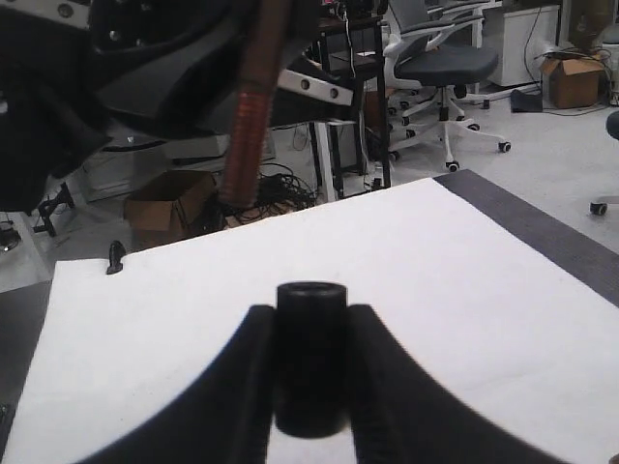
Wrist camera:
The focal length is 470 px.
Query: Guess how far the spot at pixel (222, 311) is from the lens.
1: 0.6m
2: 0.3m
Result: 1
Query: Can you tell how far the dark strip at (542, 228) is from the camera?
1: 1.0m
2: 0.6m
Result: 2
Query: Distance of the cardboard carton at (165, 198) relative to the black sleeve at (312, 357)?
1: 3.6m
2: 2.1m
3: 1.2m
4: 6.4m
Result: 2
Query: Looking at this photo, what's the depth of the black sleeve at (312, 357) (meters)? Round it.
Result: 0.1m
